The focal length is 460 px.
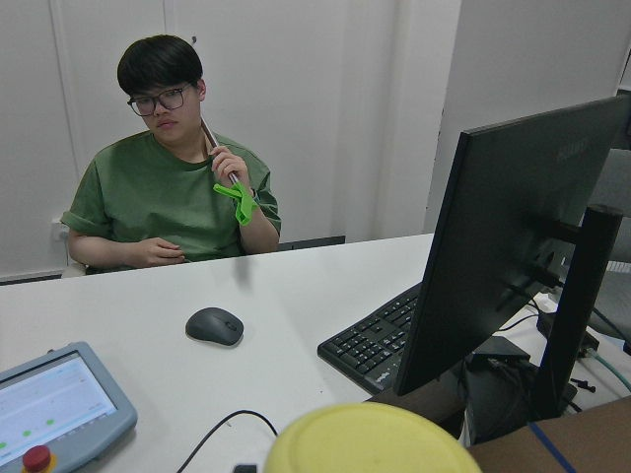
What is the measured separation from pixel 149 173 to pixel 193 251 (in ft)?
0.76

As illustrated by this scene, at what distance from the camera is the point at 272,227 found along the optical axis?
1.26 m

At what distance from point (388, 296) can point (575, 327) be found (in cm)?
40.8

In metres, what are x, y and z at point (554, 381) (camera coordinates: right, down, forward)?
(0.340, 0.210, 0.650)

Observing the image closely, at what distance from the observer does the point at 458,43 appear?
5.456ft

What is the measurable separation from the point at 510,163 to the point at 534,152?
0.184 feet

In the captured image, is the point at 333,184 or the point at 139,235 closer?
the point at 139,235

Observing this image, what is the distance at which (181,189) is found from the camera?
1.19 meters

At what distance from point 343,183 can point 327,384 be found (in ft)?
6.12

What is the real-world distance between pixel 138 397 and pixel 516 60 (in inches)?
69.97

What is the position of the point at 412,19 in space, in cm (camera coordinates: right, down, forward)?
(39.3, -88.5, 186.7)

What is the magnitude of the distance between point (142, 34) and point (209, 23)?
28.4 centimetres

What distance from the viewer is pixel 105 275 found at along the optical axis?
3.247ft

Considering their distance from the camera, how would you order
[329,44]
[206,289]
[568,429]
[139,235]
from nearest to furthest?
[568,429]
[206,289]
[139,235]
[329,44]

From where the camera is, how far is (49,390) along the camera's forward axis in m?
0.65

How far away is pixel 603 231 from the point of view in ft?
1.84

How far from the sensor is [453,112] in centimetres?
177.9

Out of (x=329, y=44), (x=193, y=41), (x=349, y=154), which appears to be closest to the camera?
(x=193, y=41)

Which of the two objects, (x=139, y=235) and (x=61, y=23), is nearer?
(x=139, y=235)

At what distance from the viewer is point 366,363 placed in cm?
75.2

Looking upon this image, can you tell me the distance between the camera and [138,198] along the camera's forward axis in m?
1.17

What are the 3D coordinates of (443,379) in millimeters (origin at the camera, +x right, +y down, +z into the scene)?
(206, 236, 742)

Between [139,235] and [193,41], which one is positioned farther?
[193,41]
